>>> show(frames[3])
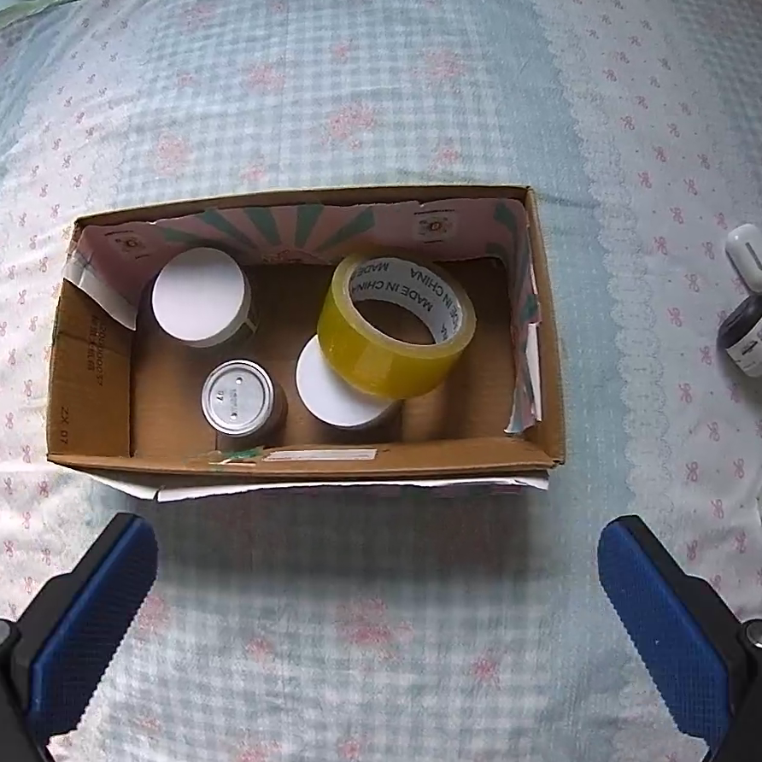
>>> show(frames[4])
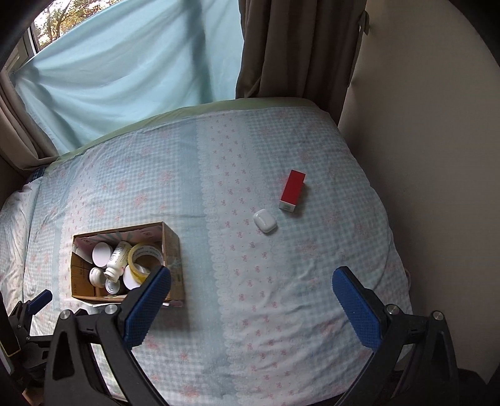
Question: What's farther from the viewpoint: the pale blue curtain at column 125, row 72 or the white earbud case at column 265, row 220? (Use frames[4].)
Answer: The pale blue curtain.

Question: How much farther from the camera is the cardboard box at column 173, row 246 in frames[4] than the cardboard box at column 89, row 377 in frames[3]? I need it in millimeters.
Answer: 72 mm.

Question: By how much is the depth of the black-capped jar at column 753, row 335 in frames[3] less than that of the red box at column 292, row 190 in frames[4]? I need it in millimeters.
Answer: 167 mm.

